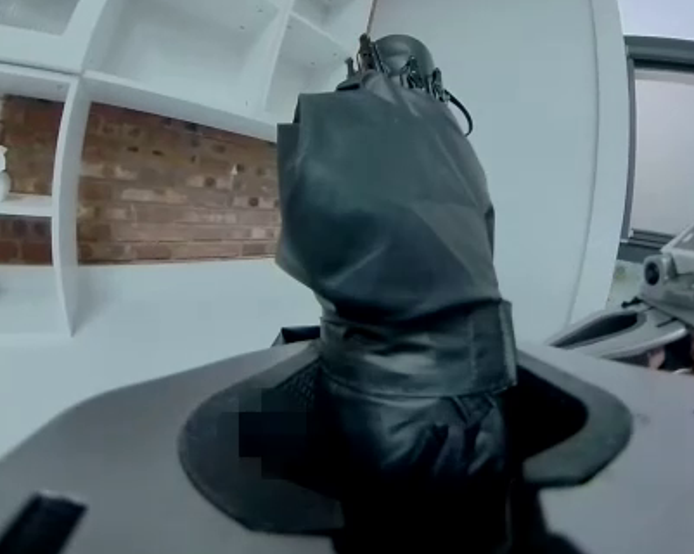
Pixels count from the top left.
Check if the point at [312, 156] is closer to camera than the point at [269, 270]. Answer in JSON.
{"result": true}
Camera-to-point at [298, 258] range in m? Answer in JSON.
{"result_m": 0.097}
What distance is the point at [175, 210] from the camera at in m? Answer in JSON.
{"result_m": 0.822}
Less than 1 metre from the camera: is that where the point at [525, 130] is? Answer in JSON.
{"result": true}
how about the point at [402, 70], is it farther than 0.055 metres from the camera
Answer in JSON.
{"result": true}
